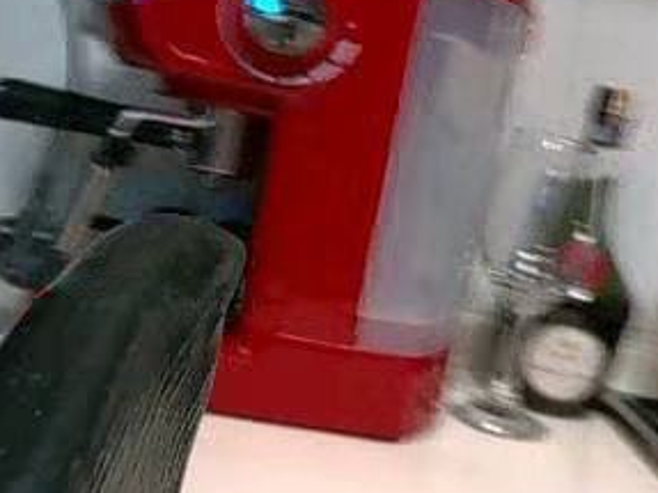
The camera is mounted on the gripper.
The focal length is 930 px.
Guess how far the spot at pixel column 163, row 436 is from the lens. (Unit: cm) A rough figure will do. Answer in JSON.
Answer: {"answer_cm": 8}
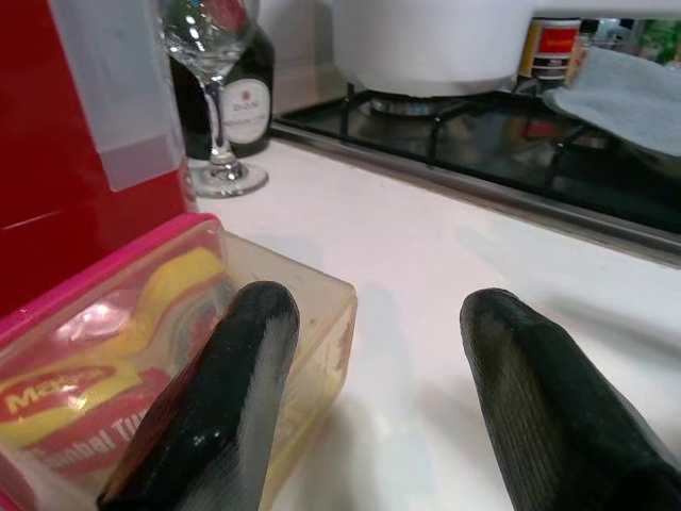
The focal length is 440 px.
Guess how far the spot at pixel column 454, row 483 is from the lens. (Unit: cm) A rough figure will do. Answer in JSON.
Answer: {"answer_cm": 14}
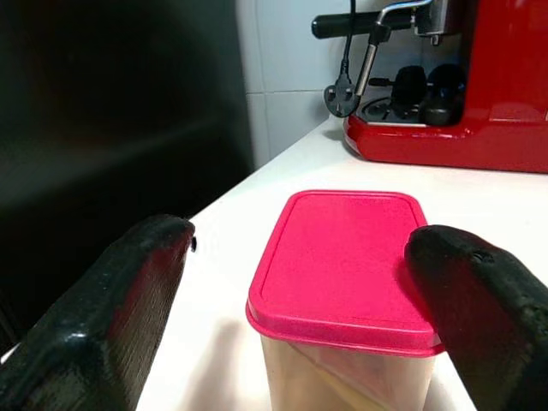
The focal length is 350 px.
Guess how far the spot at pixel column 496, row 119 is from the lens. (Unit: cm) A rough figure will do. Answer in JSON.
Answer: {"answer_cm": 34}
